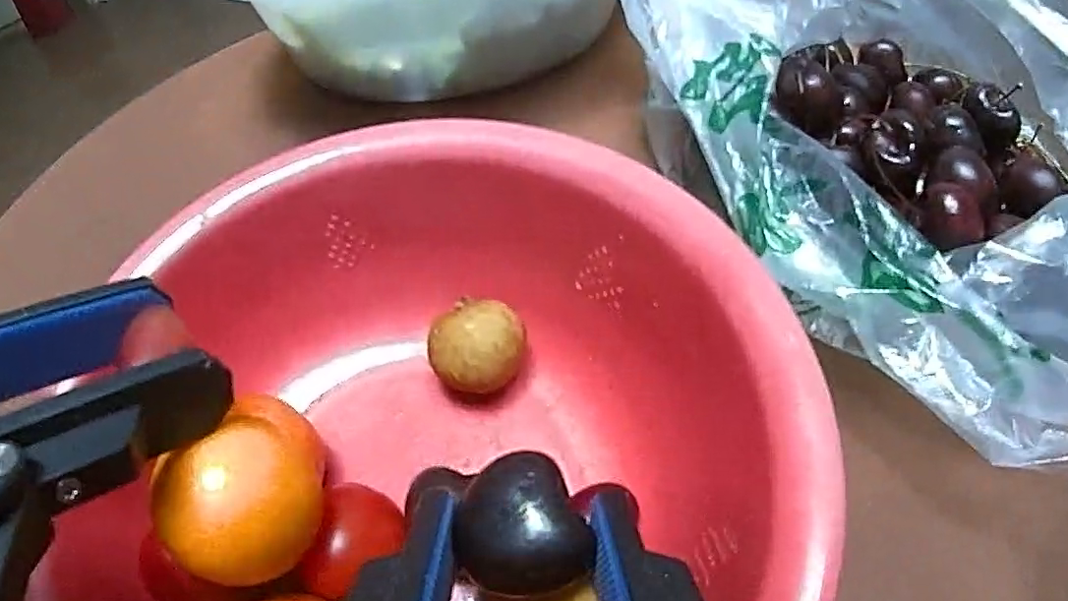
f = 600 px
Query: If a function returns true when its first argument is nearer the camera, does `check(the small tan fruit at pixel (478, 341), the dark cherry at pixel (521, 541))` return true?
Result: no
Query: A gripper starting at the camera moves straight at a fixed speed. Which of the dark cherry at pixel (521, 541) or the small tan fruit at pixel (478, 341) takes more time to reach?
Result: the small tan fruit
